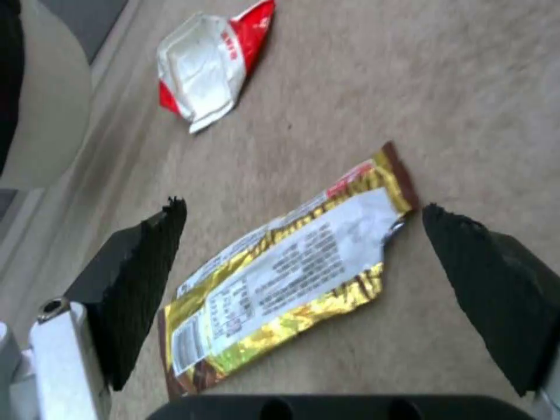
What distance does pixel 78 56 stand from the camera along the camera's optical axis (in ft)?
1.300

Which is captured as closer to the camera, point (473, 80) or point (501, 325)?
point (501, 325)

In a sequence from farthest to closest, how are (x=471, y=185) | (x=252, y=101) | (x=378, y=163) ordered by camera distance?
(x=252, y=101) → (x=378, y=163) → (x=471, y=185)

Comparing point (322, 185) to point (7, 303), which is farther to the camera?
point (7, 303)

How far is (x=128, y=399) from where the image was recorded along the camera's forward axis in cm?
26.2

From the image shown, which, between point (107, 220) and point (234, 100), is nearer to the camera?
point (234, 100)

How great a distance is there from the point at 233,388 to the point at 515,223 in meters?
0.188

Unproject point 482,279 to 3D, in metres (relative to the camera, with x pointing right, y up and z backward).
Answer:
(0.064, -0.016, -0.090)

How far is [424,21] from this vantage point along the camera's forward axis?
218 mm

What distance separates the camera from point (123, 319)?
0.243 ft

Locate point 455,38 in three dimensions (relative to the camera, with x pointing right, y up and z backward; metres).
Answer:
(0.124, 0.091, -0.199)

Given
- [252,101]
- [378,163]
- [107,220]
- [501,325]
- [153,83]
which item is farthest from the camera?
[153,83]

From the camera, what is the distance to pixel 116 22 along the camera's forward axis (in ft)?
2.646

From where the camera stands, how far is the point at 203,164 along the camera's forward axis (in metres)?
0.315

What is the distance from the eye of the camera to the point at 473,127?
0.564ft

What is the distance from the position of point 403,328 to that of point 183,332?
162 mm

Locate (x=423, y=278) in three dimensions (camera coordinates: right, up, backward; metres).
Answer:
(0.081, -0.029, -0.160)

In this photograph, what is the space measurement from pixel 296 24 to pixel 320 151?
14.1 centimetres

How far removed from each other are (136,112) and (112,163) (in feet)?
0.238

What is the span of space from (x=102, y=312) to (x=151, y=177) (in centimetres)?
33.5

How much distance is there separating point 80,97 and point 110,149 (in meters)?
0.097

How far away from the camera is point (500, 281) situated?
0.082 meters

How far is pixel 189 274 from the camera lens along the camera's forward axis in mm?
267
